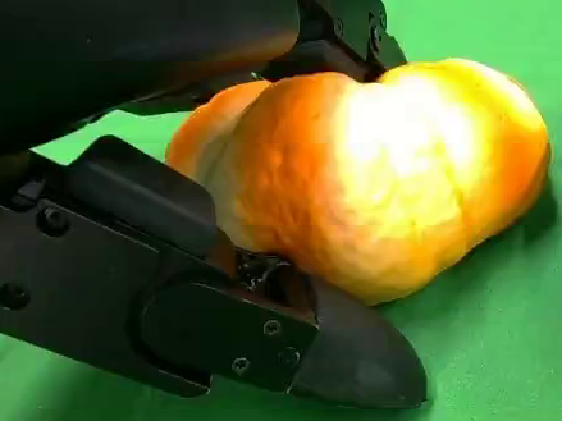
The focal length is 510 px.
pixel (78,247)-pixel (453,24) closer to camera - pixel (78,247)
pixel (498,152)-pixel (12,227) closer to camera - pixel (12,227)
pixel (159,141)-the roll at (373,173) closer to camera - the roll at (373,173)
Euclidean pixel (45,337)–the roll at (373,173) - 6.4cm
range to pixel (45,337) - 8.1cm
